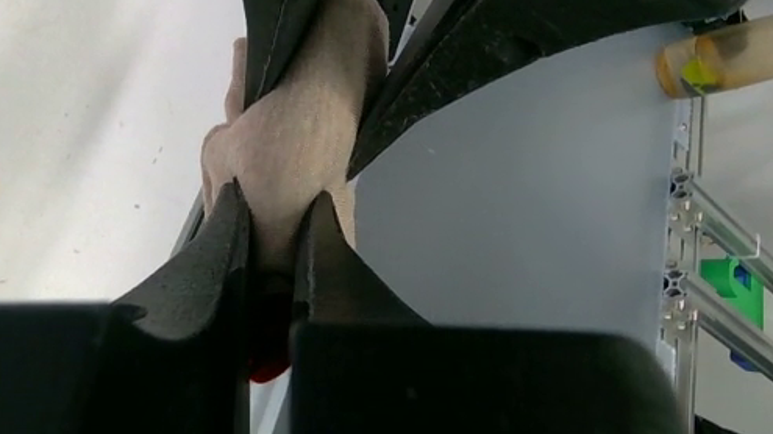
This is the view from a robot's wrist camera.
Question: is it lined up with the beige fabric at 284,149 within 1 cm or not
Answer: No

